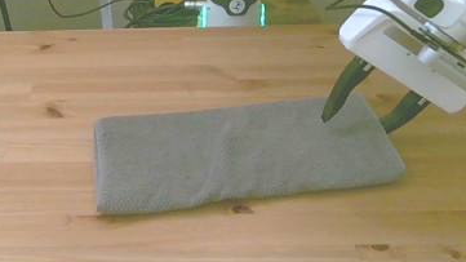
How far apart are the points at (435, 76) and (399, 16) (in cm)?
10.7
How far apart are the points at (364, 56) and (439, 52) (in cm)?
8.9
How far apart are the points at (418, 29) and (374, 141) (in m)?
0.172
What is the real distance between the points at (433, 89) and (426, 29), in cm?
9.5
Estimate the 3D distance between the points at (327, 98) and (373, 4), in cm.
13.9
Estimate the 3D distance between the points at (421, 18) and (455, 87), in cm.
12.0
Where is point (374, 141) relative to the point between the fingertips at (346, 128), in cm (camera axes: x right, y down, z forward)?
3.8, 1.7, -0.2
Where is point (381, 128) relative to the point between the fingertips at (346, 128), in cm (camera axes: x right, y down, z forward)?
4.7, 0.0, -0.1
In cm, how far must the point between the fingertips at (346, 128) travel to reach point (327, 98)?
5.5
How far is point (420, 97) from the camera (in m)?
0.648
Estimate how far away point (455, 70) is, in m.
0.625
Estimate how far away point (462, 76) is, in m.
0.630
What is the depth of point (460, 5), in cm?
56.3
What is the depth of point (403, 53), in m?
0.610
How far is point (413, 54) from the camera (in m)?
0.611
